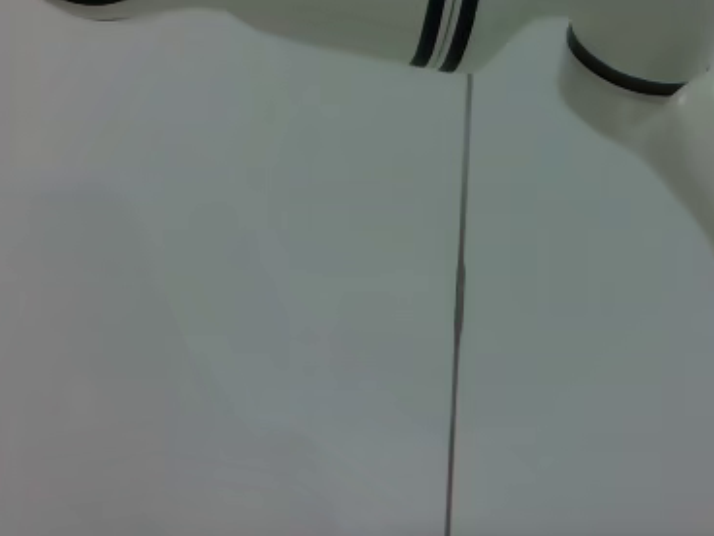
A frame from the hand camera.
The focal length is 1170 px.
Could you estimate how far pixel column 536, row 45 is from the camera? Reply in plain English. The camera sees pixel column 536, row 45 at a depth of 0.728 m.
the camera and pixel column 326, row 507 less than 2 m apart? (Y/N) Y.
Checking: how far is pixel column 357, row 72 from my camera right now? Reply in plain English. Along the camera's viewing axis, pixel column 357, row 72 is 0.722 m out.
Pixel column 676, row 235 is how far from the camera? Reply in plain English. The camera sees pixel column 676, row 235 at a depth of 0.745 m.
